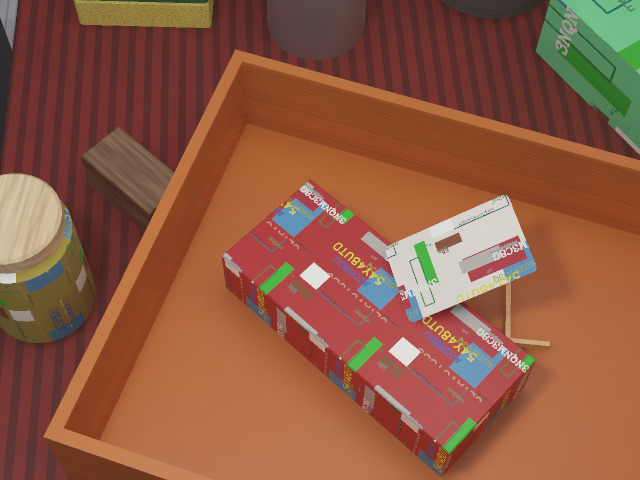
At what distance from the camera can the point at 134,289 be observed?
65.0cm

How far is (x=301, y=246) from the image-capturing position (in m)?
0.69

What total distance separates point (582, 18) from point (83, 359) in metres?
0.43

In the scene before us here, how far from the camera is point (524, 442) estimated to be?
0.67m

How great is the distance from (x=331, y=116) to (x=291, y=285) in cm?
14.3

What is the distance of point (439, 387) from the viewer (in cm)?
64.2

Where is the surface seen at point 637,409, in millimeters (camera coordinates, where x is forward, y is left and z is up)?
(685, -206, -110)

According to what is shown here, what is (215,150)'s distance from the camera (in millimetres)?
734

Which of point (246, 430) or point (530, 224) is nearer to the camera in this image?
point (246, 430)

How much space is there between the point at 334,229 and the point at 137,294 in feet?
0.45

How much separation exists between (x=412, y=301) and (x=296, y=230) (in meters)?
0.09

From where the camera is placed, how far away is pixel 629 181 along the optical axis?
27.74 inches

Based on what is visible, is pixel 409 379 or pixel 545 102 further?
pixel 545 102

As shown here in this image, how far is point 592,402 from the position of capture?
687 millimetres

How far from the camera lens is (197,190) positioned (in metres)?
0.72

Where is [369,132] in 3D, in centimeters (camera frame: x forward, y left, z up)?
(75.5, -3.5, 7.7)

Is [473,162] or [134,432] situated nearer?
[134,432]
